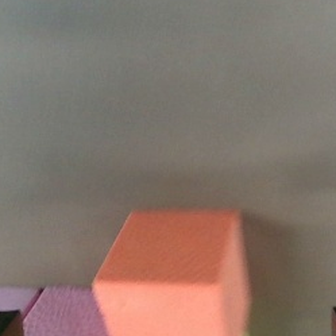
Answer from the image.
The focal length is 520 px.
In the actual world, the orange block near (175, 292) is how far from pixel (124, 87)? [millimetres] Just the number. 101
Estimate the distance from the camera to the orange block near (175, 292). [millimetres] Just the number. 228
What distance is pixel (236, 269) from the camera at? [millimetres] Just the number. 268
